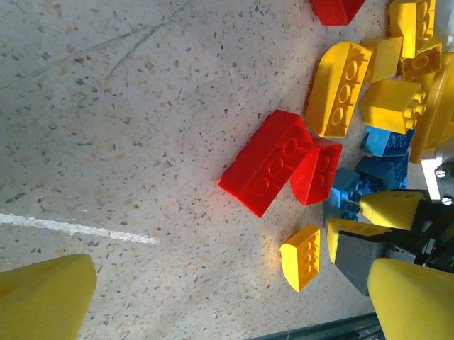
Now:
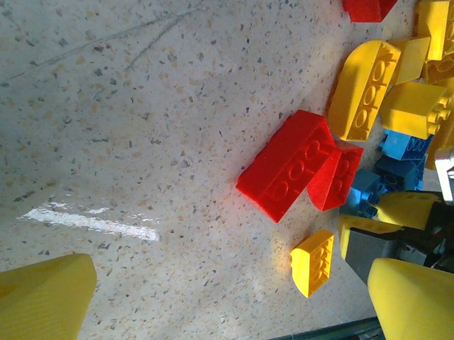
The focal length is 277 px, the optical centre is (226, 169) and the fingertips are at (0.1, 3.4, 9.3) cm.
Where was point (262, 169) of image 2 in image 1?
[243, 167]
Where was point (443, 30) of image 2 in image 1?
[413, 29]
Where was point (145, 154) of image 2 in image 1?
[129, 156]
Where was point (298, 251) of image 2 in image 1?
[286, 246]
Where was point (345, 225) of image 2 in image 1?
[332, 227]
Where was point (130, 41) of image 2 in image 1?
[109, 52]
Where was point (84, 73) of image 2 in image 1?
[67, 82]
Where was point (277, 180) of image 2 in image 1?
[256, 177]
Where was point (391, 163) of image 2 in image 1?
[375, 159]
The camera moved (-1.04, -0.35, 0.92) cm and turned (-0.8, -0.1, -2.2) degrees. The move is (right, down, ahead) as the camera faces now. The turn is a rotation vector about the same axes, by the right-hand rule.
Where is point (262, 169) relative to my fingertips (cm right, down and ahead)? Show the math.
In image 1: (243, 167)
Lens distortion: small
With the camera's turn undone = (243, 167) rotated by (0.8, 0.1, 2.2) degrees = (244, 164)
Shift in x = 244 - 262 = -18 px
Pixels from centre = 244 - 226 = 18 px
Depth = (focal length * move right - pixels from centre * move ahead) / shift = (277 * (-1.04) - 18 * 0.92) / (-18) = (-288.08 - 16.56) / (-18) = -304.64 / (-18) = 16.9 cm
Right of the camera = (x - centre x) * depth / focal length = (262 - 226) * 16.9 / 277 = 2.2 cm
Down from the camera = (y - centre y) * depth / focal length = (169 - 169) * 16.9 / 277 = 0.0 cm
Offset = (right, down, depth) - fingertips = (2.2, 0.0, 16.9) - (0.1, 3.4, 9.3) = (2.1, -3.4, 7.6) cm
Between the fingers? no
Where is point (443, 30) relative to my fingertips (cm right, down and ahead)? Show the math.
In image 1: (413, 29)
Lens distortion: small
With the camera's turn undone = (413, 29) rotated by (0.8, 0.1, 2.2) degrees = (420, 31)
Shift in x = 420 - 443 = -23 px
Pixels from centre = 420 - 226 = 194 px
Depth = (focal length * move right - pixels from centre * move ahead) / shift = (277 * (-1.04) - 194 * 0.92) / (-23) = (-288.08 - 178.48) / (-23) = -466.56 / (-23) = 20.3 cm
Right of the camera: about 16.0 cm
Down from the camera: about -10.4 cm
Offset = (right, down, depth) - fingertips = (16.0, -10.4, 20.3) - (0.1, 3.4, 9.3) = (15.9, -13.8, 11.0) cm
Between the fingers? no
